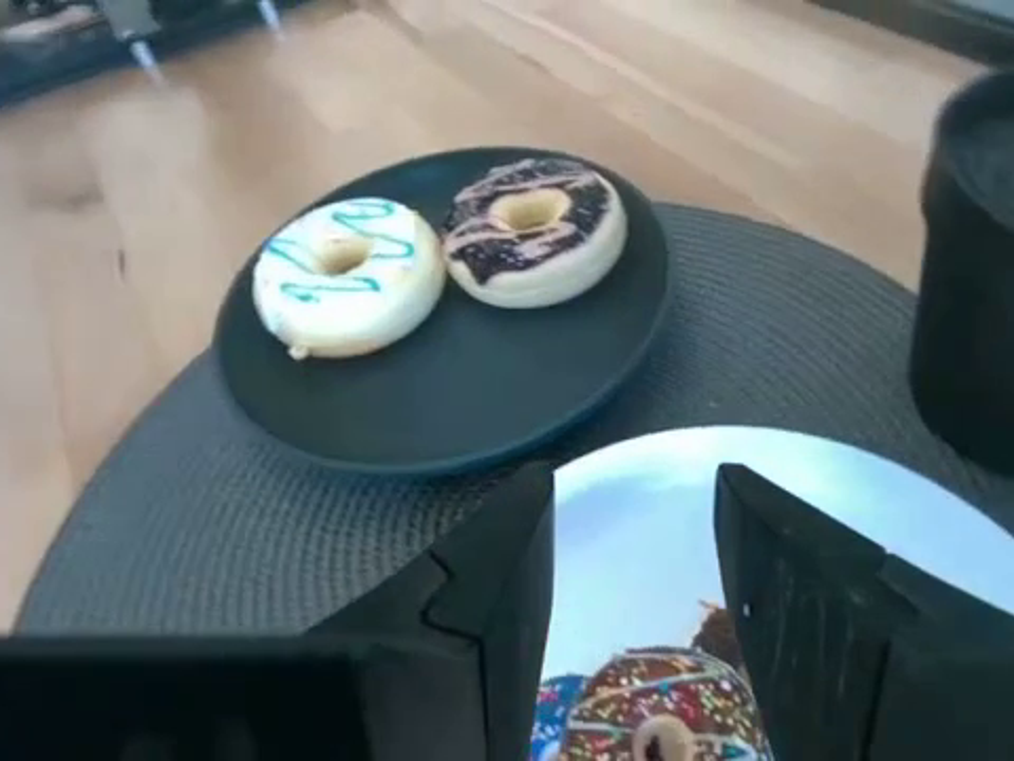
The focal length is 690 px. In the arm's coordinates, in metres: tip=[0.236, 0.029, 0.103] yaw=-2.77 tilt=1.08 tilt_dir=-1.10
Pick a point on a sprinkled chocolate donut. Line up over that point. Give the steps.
Sprinkled chocolate donut: pixel (647, 709)
Going straight down, the gripper lands at: (678, 656)
Offset right in the image ≈ -0.008 m
Offset up in the image ≈ -0.012 m
Image right, in the arm's axes = (cos(yaw), sin(yaw)) = (cos(-2.77), sin(-2.77)) = (-0.932, -0.363)
Image up, in the arm's axes = (-sin(yaw), cos(yaw)) = (0.363, -0.932)
Move = offset right × image right + offset up × image up = -0.008 × (-0.932, -0.363) + (-0.012) × (0.363, -0.932) = (0.003, 0.014) m
Target = tip + move = (0.236, 0.029) + (0.003, 0.014) = (0.239, 0.043) m
Distance to move = √(0.003² + 0.014²) = 0.014 m
Already lined up (within 0.02 m)? 0.014 < 0.02, so yes
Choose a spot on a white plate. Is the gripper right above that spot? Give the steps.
White plate: pixel (917, 518)
Going straight down, the gripper lands at: (678, 656)
Offset right in the image ≈ 0.077 m
Offset up in the image ≈ 0.048 m
Image right, in the arm's axes = (cos(yaw), sin(yaw)) = (cos(-2.77), sin(-2.77)) = (-0.932, -0.363)
Image up, in the arm's axes = (-sin(yaw), cos(yaw)) = (0.363, -0.932)
Move = offset right × image right + offset up × image up = 0.077 × (-0.932, -0.363) + 0.048 × (0.363, -0.932) = (-0.054, -0.073) m
Target = tip + move = (0.236, 0.029) + (-0.054, -0.073) = (0.182, -0.044) m
Distance to move = √((-0.054)² + (-0.073)²) = 0.091 m
Lined up (within 0.02 m)? 0.091 ≥ 0.02, so no
